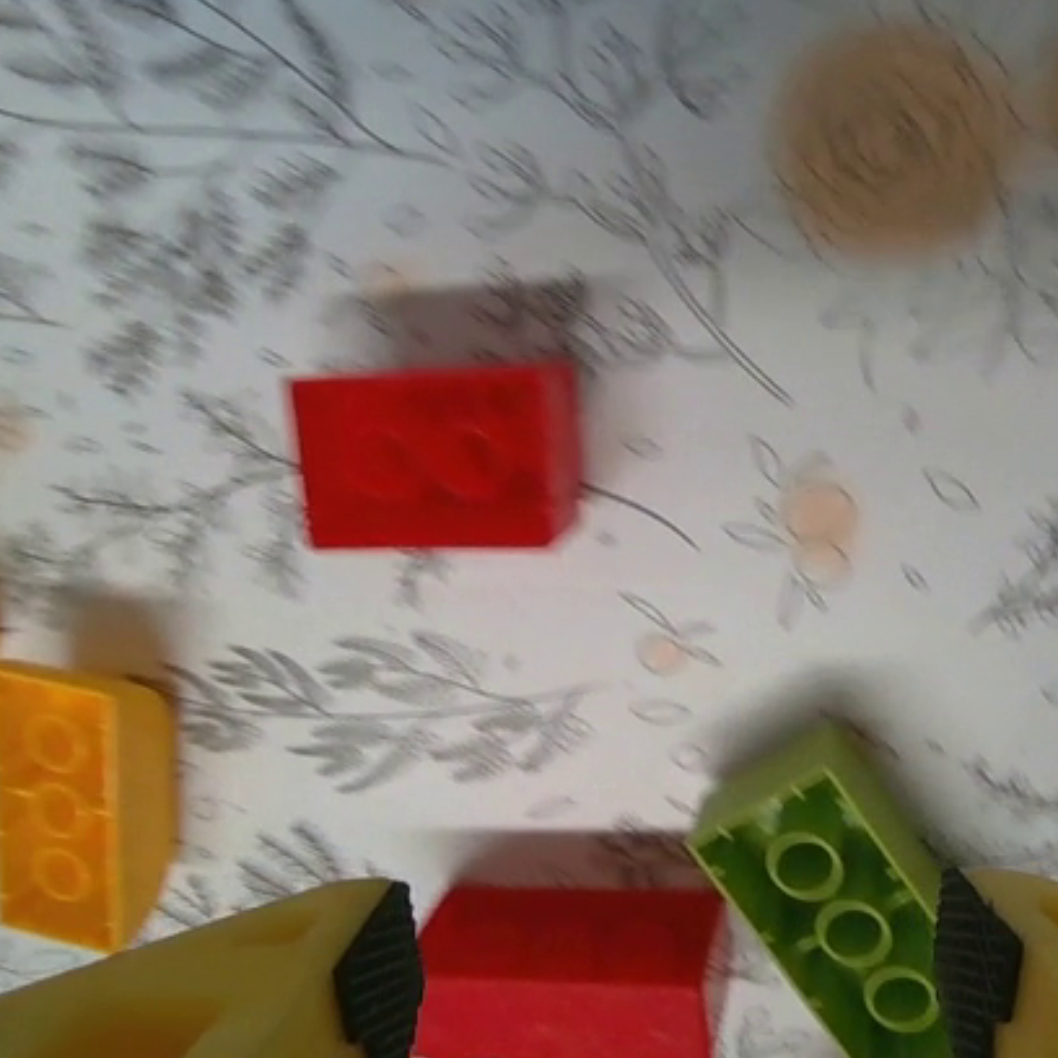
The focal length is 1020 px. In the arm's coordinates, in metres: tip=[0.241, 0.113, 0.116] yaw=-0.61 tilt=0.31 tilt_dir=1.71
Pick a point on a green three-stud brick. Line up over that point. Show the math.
Green three-stud brick: pixel (846, 911)
Spot straight below the gripper: (785, 603)
Error right in the image ≈ 0.014 m
Error up in the image ≈ -0.056 m
Image right, in the arm's axes = (cos(yaw), sin(yaw)) = (cos(-0.61), sin(-0.61)) = (0.820, -0.573)
Image up, in the arm's axes = (-sin(yaw), cos(yaw)) = (0.573, 0.820)
Move = error right * image right + error up * image up = 0.014 * (0.820, -0.573) + (-0.056) * (0.573, 0.820) = (-0.021, -0.054) m
New position = tip + move = (0.241, 0.113) + (-0.021, -0.054) = (0.220, 0.059) m
Length of the move = sqrt((-0.021)^2 + (-0.054)^2) = 0.058 m
Lined up before moving (within 0.02 m)? 0.058 >= 0.02, so no
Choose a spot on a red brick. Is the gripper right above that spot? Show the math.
Red brick: pixel (436, 457)
Spot straight below the gripper: (785, 603)
Error right in the image ≈ -0.059 m
Error up in the image ≈ 0.031 m
Image right, in the arm's axes = (cos(yaw), sin(yaw)) = (cos(-0.61), sin(-0.61)) = (0.820, -0.573)
Image up, in the arm's axes = (-sin(yaw), cos(yaw)) = (0.573, 0.820)
Move = error right * image right + error up * image up = -0.059 * (0.820, -0.573) + 0.031 * (0.573, 0.820) = (-0.031, 0.059) m
New position = tip + move = (0.241, 0.113) + (-0.031, 0.059) = (0.210, 0.172) m
Length of the move = sqrt((-0.031)^2 + 0.059^2) = 0.067 m
Lined up (within 0.02 m)? 0.067 >= 0.02, so no
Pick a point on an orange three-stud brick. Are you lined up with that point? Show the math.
Orange three-stud brick: pixel (79, 802)
Spot straight below the gripper: (785, 603)
Error right in the image ≈ -0.148 m
Error up in the image ≈ -0.045 m
Image right, in the arm's axes = (cos(yaw), sin(yaw)) = (cos(-0.61), sin(-0.61)) = (0.820, -0.573)
Image up, in the arm's axes = (-sin(yaw), cos(yaw)) = (0.573, 0.820)
Move = error right * image right + error up * image up = -0.148 * (0.820, -0.573) + (-0.045) * (0.573, 0.820) = (-0.147, 0.048) m
New position = tip + move = (0.241, 0.113) + (-0.147, 0.048) = (0.094, 0.161) m
Length of the move = sqrt((-0.147)^2 + 0.048^2) = 0.155 m
Lined up (within 0.02 m)? 0.155 >= 0.02, so no
